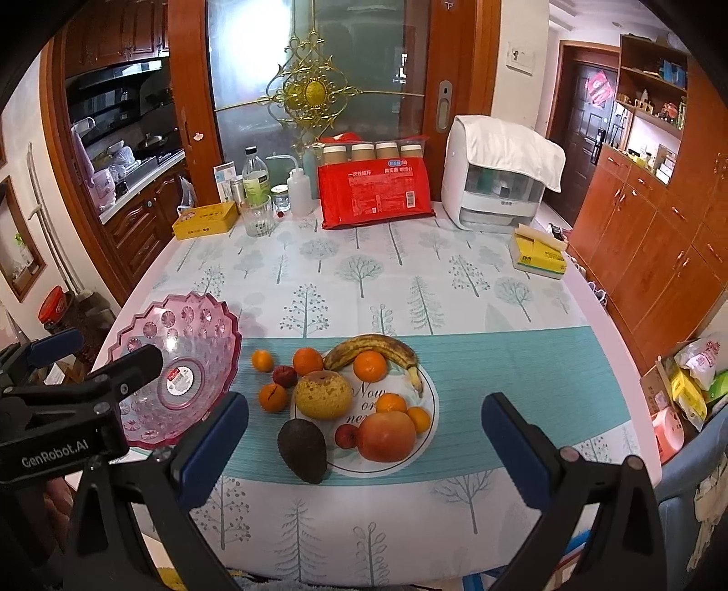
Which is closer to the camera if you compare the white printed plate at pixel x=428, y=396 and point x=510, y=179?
The white printed plate at pixel x=428, y=396.

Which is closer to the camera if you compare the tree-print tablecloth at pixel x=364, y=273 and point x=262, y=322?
Point x=262, y=322.

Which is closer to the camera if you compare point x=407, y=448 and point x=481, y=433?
Point x=407, y=448.

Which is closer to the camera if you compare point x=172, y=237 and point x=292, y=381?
Point x=292, y=381.

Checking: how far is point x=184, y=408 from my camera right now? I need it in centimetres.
34.4 centimeters.

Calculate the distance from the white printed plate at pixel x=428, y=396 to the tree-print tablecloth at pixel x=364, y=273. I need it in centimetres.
27.9 centimeters.

